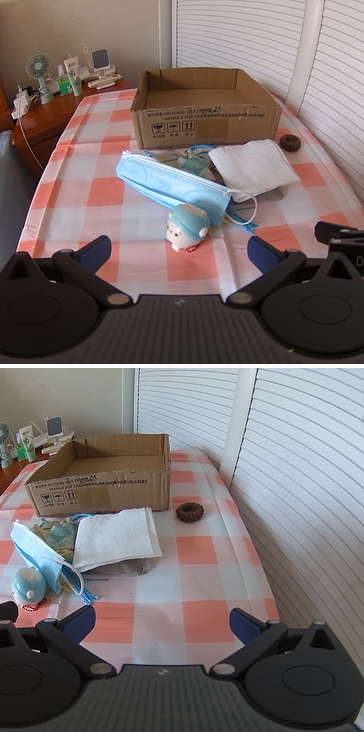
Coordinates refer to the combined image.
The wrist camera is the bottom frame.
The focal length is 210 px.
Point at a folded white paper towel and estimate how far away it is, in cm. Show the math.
Location: (114, 539)
Edges: (75, 546), (155, 530)
Apparent size = sqrt((155 - 75)**2 + (546 - 530)**2) = 82 px
Actual size ~ 11.0 cm
Depth = focal length * actual size / apparent size = 210 * 11.0 / 82 = 28.2 cm
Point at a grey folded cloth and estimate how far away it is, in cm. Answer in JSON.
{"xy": [125, 567], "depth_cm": 27.0}
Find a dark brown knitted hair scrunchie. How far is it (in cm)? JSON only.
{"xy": [190, 512], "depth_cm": 33.9}
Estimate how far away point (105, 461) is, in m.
0.474
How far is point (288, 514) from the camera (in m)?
0.360
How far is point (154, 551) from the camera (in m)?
0.258
